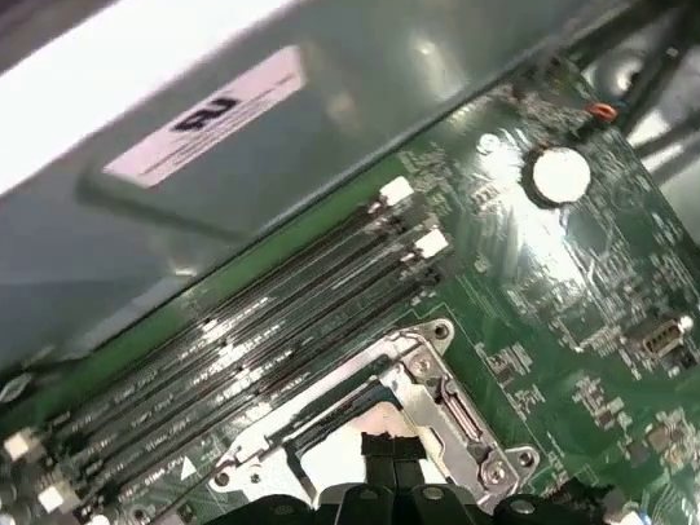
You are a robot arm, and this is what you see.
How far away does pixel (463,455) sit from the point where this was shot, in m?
0.179m
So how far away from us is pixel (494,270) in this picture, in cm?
18.6cm
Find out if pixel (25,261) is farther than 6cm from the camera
Yep
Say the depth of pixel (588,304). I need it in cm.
18.6cm
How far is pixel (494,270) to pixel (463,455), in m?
0.067m
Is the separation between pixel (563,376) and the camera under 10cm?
Nope
